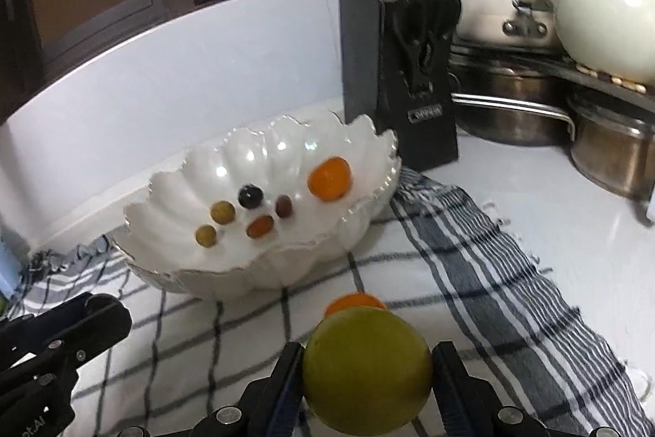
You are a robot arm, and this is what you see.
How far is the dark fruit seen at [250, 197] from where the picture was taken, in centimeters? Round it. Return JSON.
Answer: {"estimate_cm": 35}
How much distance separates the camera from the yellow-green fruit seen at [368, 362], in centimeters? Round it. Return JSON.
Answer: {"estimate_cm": 10}
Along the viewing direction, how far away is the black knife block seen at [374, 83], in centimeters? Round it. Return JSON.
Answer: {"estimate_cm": 32}
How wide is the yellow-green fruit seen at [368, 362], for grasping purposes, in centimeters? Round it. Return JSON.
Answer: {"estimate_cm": 4}
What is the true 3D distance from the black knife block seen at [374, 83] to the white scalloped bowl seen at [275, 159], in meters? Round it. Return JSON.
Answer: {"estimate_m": 0.16}
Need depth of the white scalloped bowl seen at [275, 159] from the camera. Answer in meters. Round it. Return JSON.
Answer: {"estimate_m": 0.40}
